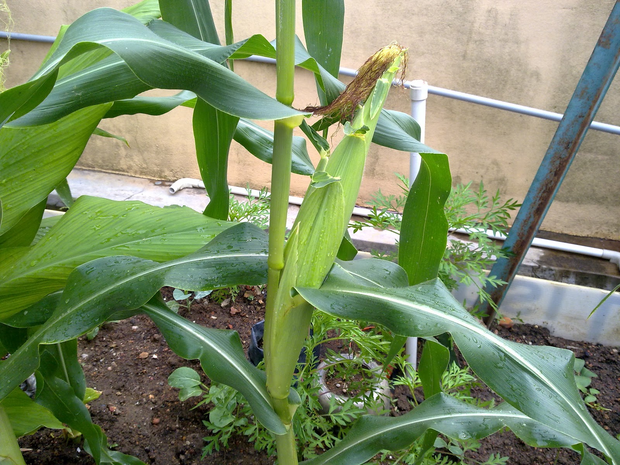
the corn ear at <324, 226> ↔ pixel <332, 17> distance ... 10.2 inches
d_depth(the black plant pot at <259, 351>, the corn ear at <324, 226>) ... 13.7 inches
distance camera to pixel <581, 274> ... 49.1 inches
lens-to-pixel <213, 175> distance ... 25.4 inches
direct distance the black plant pot at <259, 351>–pixel <581, 274> ... 34.9 inches
Euclidean distance pixel <508, 259> to pixel <213, 175> ... 26.4 inches
pixel <332, 17> distance to camera ... 22.8 inches
pixel <508, 259> z-depth ... 40.0 inches
